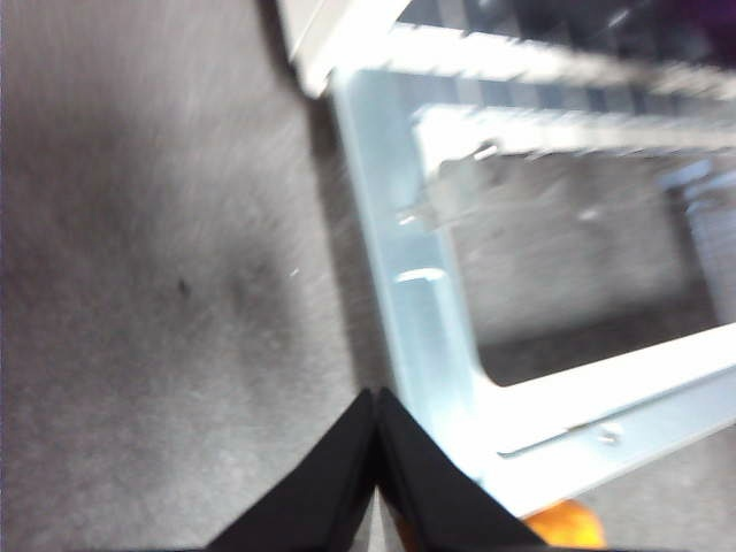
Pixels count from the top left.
The camera is separated from point (490, 220) by twenty-six centimetres.
Point (122, 386) lies at a distance from point (205, 30) of about fourteen centimetres.
The camera is separated from point (9, 406) by sixteen centimetres.
Point (122, 386) is at a depth of seventeen centimetres.
Point (205, 30) appears at a camera distance of twenty-two centimetres.
